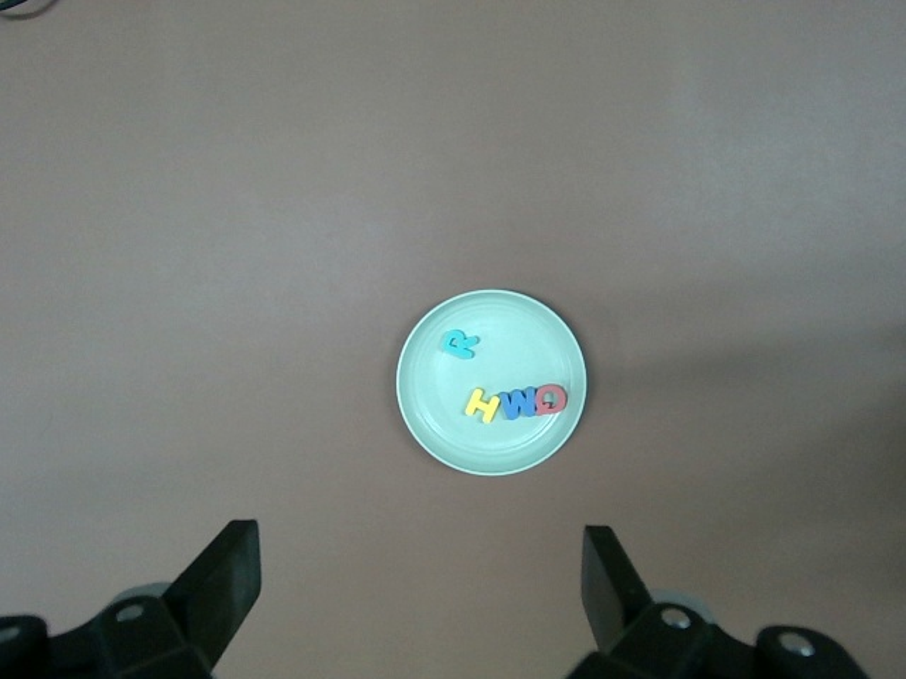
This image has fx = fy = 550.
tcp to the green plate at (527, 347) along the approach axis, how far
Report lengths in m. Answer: ~0.432 m
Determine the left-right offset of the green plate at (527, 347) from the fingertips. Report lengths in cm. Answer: right by 8.5 cm
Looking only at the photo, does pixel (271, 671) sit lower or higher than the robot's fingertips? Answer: lower
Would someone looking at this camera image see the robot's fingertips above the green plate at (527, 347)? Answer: no
